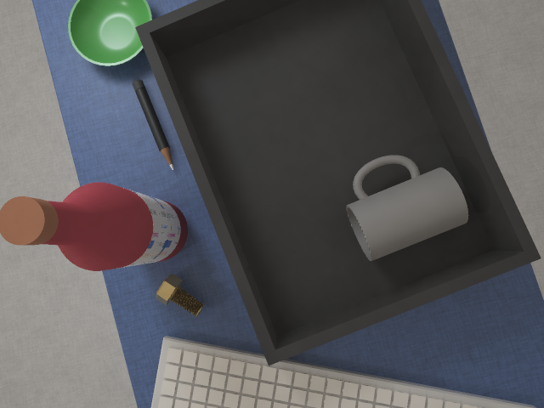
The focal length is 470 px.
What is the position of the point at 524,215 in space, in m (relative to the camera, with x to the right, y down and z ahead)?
(0.772, 0.035, 1.463)

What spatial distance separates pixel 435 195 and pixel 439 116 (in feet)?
0.364

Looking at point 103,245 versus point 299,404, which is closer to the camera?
point 103,245

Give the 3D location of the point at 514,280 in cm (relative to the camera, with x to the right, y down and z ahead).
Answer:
(28.4, 8.9, 56.0)

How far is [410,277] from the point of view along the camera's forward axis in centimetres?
56.2

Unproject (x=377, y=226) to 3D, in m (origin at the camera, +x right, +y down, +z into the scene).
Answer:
(0.112, 0.024, 0.500)

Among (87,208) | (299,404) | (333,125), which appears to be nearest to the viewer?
(87,208)

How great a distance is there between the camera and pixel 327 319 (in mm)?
542

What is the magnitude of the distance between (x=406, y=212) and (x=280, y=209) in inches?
5.92

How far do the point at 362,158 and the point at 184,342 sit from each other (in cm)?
30.8

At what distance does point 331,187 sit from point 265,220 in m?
0.090

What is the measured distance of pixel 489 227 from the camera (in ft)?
1.795

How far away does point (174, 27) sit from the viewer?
1.750 ft

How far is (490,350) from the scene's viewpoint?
555mm

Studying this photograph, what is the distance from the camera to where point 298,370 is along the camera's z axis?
0.547 m

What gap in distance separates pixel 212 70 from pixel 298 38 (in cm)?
11.5

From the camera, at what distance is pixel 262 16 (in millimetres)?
593

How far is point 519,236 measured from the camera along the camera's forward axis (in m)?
0.490

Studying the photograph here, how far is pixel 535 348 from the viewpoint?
1.816 ft

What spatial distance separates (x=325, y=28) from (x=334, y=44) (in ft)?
0.079

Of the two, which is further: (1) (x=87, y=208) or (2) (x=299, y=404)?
(2) (x=299, y=404)

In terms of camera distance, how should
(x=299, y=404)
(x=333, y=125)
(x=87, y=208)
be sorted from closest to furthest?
(x=87, y=208) < (x=299, y=404) < (x=333, y=125)
